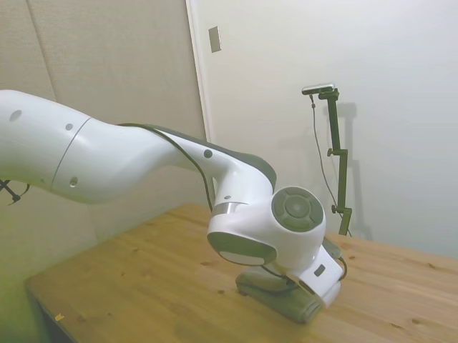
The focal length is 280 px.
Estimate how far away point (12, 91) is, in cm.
33.4
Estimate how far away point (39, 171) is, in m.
0.33
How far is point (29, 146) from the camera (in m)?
0.32
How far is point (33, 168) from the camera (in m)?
0.33
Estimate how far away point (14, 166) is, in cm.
32.3
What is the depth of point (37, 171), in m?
0.33
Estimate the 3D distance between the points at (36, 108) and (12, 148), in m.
0.05
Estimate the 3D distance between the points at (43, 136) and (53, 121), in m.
0.02
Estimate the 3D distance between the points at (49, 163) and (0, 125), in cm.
6.3
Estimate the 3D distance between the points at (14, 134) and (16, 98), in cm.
4.6
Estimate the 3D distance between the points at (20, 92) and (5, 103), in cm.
2.9
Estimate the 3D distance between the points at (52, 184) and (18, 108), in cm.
9.6
